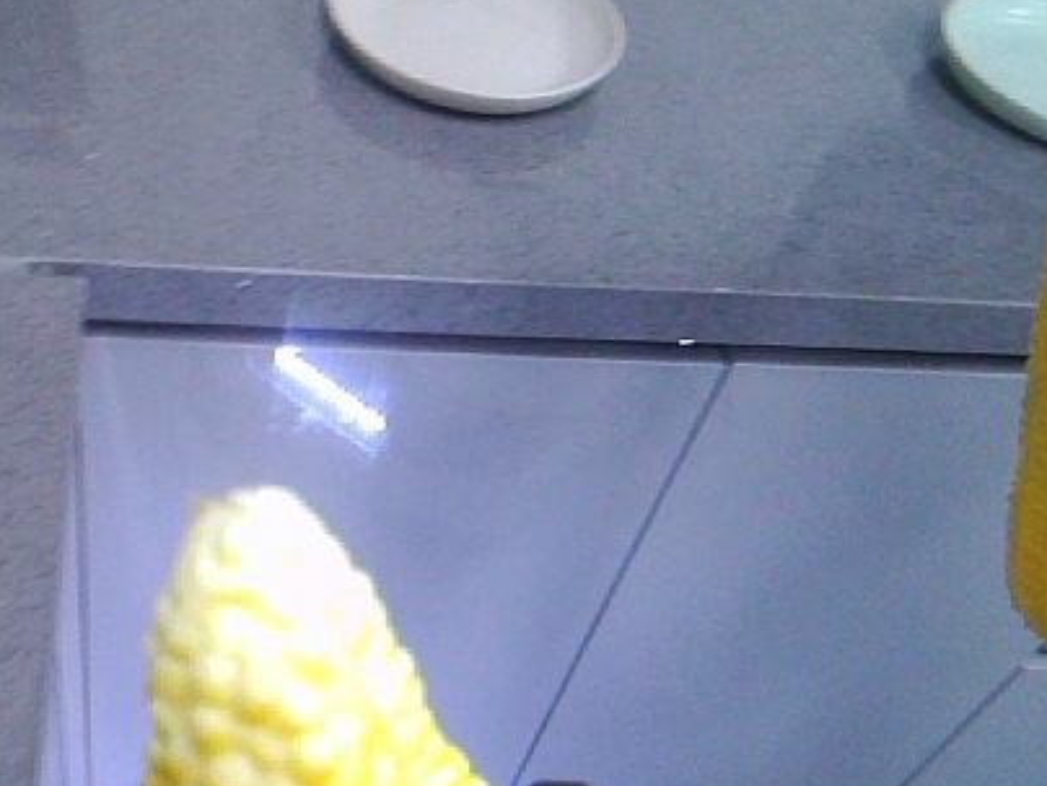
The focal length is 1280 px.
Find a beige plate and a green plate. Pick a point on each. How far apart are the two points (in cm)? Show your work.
Beige plate: at (475, 40), depth ≈ 92.1 cm
Green plate: at (1019, 53), depth ≈ 100.3 cm
Gap across the image ≈ 43.1 cm
Depth gap = 100.3 - 92.1 = 8.2 cm
Distance = √(gap across the image² + depth gap²) = √(43.1² + 8.2²) = 43.9 cm
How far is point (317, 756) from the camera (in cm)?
9.5
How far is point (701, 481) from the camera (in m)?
0.972
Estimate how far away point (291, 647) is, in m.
0.098
